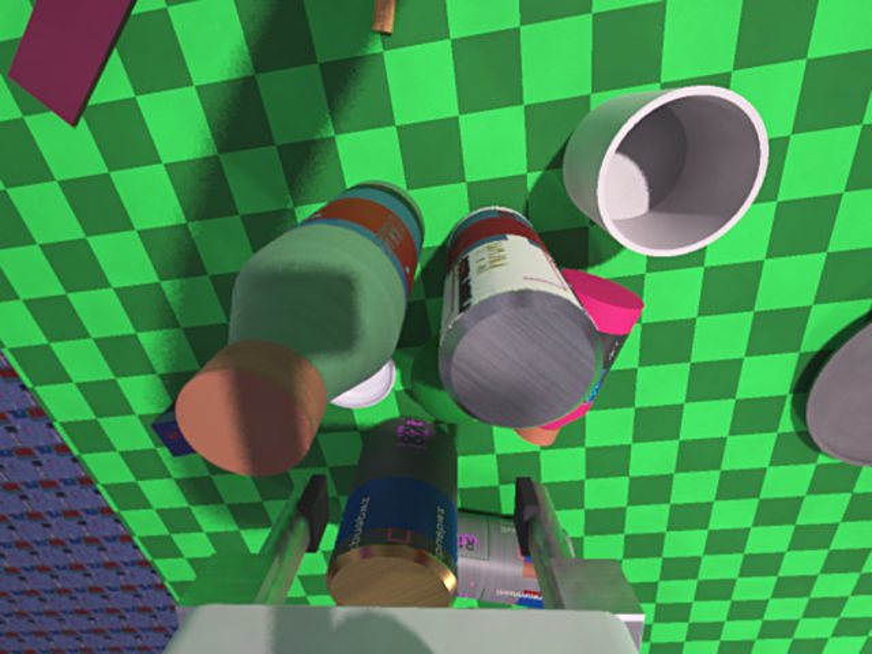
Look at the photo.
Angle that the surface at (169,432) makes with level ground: 0°
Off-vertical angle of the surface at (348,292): 23°
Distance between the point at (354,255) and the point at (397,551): 6.4 inches
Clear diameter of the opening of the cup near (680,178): 2.3 inches
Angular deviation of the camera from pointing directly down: 27°
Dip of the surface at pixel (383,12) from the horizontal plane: 0°
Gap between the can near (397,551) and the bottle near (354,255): 4.3 inches
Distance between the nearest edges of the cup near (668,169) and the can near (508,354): 1.0 inches
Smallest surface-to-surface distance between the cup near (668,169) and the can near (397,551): 6.9 inches
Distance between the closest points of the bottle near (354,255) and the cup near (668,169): 3.2 inches
